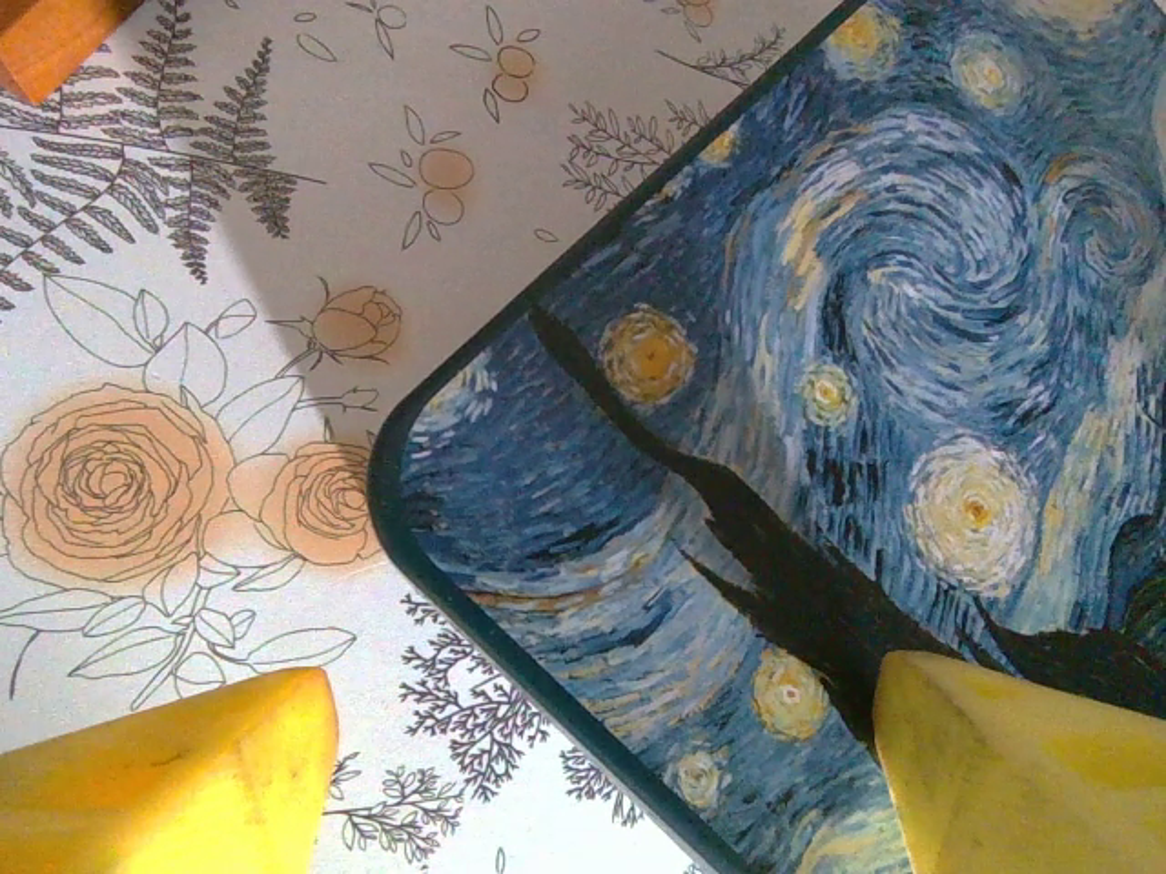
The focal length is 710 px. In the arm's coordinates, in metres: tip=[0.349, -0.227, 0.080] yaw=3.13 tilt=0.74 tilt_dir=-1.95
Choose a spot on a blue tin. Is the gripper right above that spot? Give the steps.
Blue tin: at (820, 365)
Spot straight below the gripper: (602, 697)
Gap right in the image ≈ 0.029 m
Gap up in the image ≈ 0.045 m
Image right, in the arm's axes = (cos(yaw), sin(yaw)) = (cos(3.13), sin(3.13)) = (-1.000, 0.012)
Image up, in the arm's axes = (-sin(yaw), cos(yaw)) = (-0.012, -1.000)
Move = gap right × image right + gap up × image up = 0.029 × (-1.000, 0.012) + 0.045 × (-0.012, -1.000) = (-0.030, -0.045) m
Target = tip + move = (0.349, -0.227) + (-0.030, -0.045) = (0.319, -0.272) m
Length of the move = √((-0.030)² + (-0.045)²) = 0.054 m
Lined up (within 0.02 m)? 0.054 ≥ 0.02, so no
